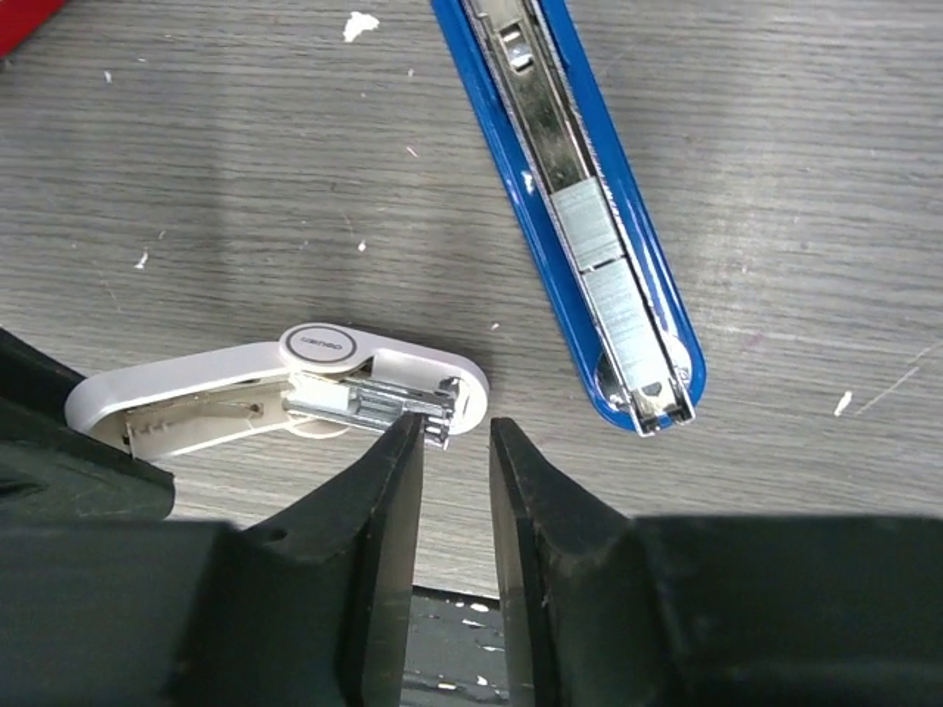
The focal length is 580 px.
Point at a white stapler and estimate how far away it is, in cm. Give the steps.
Position in the image: (321, 382)
Edge pixels: (66, 400), (487, 380)
Size in the image = √((487 - 66)² + (400 - 380)²) = 421 px
Real size ≈ 11.4 cm
Distance from the camera = focal length · real size / size in the image = 580 · 11.4 / 421 = 15.7 cm
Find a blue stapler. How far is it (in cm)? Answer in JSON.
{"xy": [519, 55], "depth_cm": 13.5}
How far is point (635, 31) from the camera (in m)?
0.156
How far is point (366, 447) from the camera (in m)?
0.208
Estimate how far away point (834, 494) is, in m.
0.188
